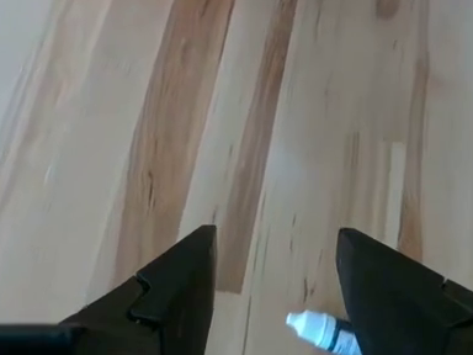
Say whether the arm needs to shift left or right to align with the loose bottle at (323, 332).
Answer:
right
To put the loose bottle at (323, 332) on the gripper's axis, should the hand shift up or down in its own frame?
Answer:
down
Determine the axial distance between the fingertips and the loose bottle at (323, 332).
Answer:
about 79 mm
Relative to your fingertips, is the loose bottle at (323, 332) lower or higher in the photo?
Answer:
lower
